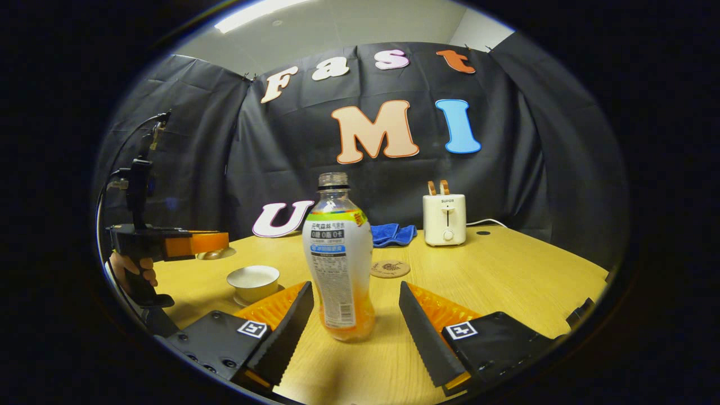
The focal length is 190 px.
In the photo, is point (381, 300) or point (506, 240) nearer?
point (381, 300)

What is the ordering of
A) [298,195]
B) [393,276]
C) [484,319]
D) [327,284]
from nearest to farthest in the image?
[484,319] → [327,284] → [393,276] → [298,195]

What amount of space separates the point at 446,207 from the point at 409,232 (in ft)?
0.709

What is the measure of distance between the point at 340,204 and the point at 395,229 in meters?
0.539

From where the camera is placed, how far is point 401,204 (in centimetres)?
79.0

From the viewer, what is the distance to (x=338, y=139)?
79.6 centimetres

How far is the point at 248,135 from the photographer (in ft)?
3.007

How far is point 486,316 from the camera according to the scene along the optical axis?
6.4 centimetres

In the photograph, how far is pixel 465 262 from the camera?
1.182ft

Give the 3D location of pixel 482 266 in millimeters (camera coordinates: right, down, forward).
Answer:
(275, 154, 320)

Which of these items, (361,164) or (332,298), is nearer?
(332,298)

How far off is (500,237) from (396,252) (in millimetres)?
388

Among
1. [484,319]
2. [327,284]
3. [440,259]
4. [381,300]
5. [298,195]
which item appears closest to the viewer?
[484,319]

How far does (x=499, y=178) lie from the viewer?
0.623m

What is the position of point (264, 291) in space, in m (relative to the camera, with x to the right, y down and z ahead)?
(-0.140, 0.140, 0.207)

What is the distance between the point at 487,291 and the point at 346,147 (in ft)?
2.567

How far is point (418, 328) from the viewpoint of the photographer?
8.6 cm

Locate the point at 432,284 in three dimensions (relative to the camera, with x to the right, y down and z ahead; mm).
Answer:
(133, 166, 290)

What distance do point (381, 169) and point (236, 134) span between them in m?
0.974

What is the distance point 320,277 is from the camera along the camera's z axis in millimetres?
141

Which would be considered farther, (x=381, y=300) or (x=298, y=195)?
(x=298, y=195)

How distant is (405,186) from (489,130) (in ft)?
1.693

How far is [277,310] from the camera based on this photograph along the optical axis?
91mm
